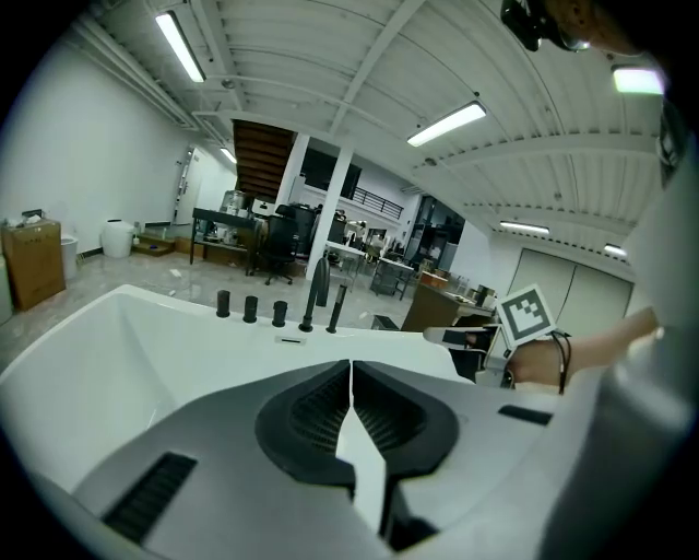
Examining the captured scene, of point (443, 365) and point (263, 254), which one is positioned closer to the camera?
point (443, 365)

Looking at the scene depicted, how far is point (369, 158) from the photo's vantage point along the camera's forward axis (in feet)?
9.517

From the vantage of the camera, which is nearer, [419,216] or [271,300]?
[271,300]

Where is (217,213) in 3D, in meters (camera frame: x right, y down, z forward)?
(-1.996, -1.002, 2.030)

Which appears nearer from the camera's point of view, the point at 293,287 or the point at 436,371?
the point at 436,371

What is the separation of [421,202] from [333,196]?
3898 millimetres

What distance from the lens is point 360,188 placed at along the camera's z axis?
18.114 ft

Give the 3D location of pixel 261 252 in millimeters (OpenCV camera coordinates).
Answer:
(-1479, -466, 2584)

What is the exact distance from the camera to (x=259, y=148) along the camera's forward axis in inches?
110.82

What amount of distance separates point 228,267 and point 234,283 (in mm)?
682

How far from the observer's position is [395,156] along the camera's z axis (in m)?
2.934

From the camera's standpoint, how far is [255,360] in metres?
0.470

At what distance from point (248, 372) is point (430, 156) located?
3.817 m

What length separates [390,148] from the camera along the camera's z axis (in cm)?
271.3

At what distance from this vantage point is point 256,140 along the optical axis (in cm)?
271.5

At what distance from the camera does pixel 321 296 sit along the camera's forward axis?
0.367m

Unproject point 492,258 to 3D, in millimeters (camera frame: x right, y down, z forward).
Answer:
(4406, -649, 4159)

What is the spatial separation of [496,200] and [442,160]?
70.69 inches

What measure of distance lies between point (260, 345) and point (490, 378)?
615 millimetres

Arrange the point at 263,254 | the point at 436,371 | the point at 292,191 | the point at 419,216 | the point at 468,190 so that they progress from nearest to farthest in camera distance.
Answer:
the point at 436,371 < the point at 263,254 < the point at 468,190 < the point at 292,191 < the point at 419,216

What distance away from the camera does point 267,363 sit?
0.478 metres

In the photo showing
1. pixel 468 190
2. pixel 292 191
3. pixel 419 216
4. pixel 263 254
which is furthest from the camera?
pixel 419 216

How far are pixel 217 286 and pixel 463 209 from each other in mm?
5542
